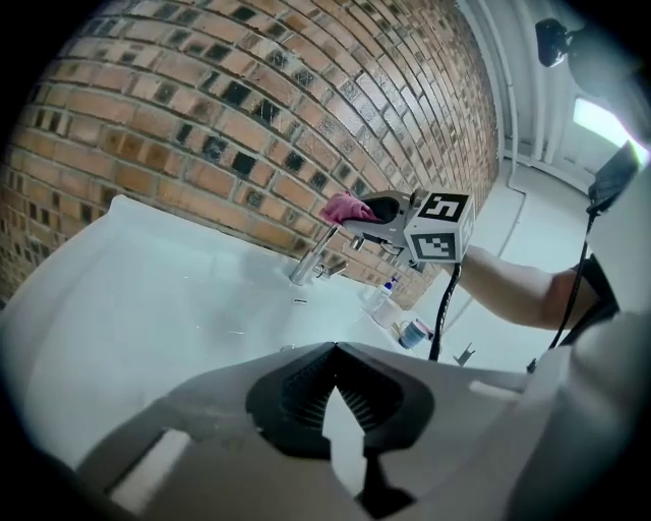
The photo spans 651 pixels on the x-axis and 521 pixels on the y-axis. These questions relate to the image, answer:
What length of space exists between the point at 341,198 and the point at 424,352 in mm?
739

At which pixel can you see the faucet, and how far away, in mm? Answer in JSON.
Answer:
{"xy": [308, 266], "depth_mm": 423}

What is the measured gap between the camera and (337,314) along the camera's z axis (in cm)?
48.7

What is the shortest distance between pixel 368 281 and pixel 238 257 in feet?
1.914

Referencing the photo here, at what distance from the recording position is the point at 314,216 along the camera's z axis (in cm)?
43.2

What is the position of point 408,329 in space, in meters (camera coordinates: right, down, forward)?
(0.286, 0.239, 0.492)

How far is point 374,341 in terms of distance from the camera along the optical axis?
0.488 meters

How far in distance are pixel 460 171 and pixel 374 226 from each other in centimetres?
91.4

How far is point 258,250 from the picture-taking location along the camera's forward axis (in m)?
0.397

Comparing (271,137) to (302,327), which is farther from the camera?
(302,327)

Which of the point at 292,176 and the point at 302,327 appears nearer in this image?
the point at 292,176

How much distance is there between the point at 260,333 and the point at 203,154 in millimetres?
402

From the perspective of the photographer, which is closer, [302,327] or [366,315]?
[302,327]

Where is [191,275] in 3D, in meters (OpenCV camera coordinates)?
(-0.281, 0.026, 0.252)

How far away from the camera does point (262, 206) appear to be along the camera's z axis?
1.150ft

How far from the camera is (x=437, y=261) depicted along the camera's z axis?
167 millimetres

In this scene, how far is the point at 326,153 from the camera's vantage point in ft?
1.119

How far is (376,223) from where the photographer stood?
8.88 inches
